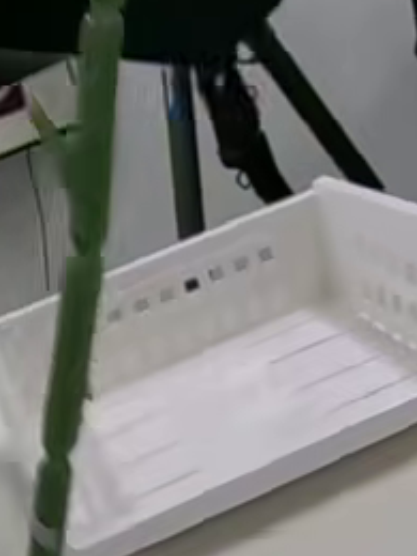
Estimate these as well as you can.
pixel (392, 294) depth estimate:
28.1 in.
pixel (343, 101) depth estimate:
90.6 in.
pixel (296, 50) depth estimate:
87.4 in.
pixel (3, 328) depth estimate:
28.3 in.
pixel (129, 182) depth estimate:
86.3 in.
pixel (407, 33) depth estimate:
90.2 in.
